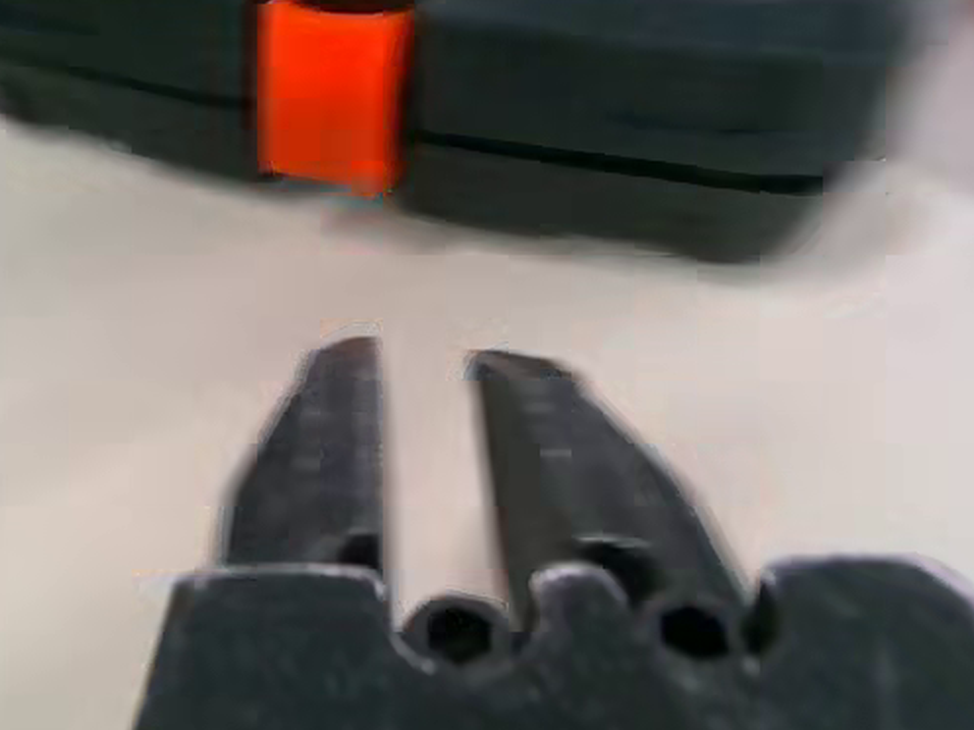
Q: With x growing to the right, is centre_x minus the orange latch's x greater than zero?
A: yes
Q: Is the pixel column number of the black plastic tool case @ (654, 59) lower than that of the image's centre column?
A: no
